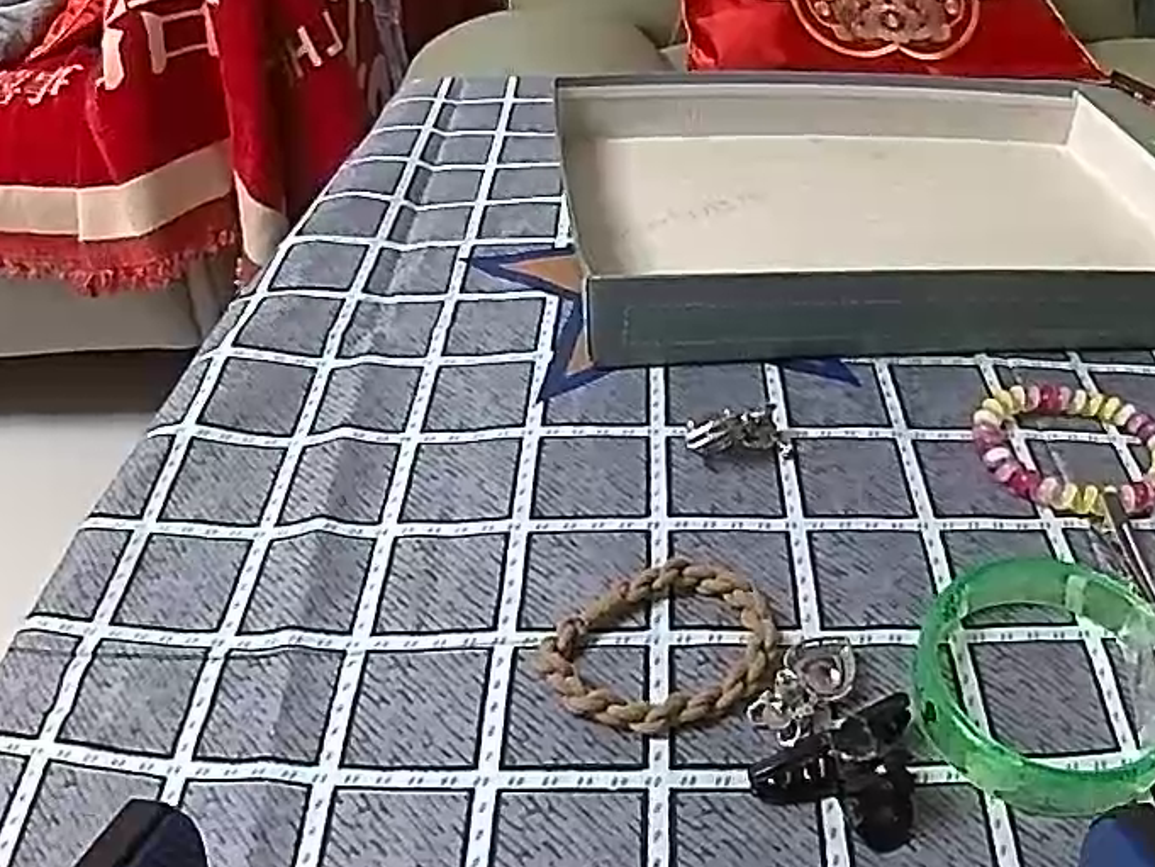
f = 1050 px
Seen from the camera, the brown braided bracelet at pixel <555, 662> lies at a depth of 25 cm.
